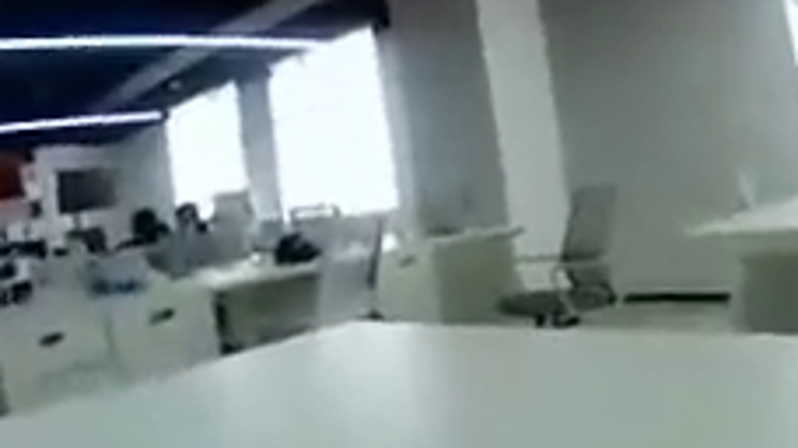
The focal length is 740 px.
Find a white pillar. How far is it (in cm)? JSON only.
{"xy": [460, 54], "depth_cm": 429.6}
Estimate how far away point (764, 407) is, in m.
0.529
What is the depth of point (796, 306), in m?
2.045
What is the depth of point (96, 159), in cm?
593.3
